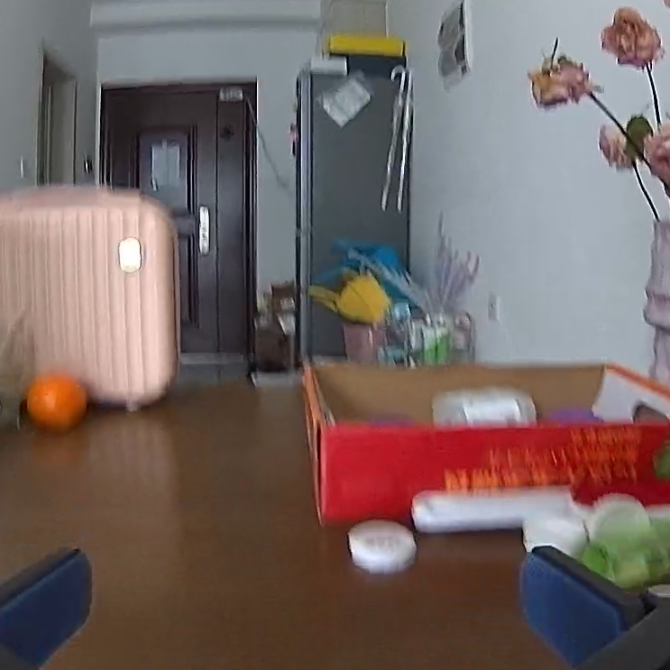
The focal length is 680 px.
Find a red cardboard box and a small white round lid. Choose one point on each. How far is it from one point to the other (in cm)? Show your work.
Red cardboard box: at (519, 469), depth ~ 45.2 cm
Small white round lid: at (382, 547), depth ~ 40.4 cm
Gap in the image plane ~ 11.0 cm
Depth gap = 45.2 - 40.4 = 4.8 cm
Straight-line distance = sqrt(gap in the image plane**2 + depth gap**2) = sqrt(11.0**2 + 4.8**2) = 12.0 cm
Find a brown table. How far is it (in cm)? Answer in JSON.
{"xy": [204, 489], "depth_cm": 51.7}
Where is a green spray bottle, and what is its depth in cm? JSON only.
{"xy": [646, 547], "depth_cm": 35.4}
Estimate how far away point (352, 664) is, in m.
0.297
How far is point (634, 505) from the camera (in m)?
0.387
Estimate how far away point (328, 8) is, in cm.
386.8
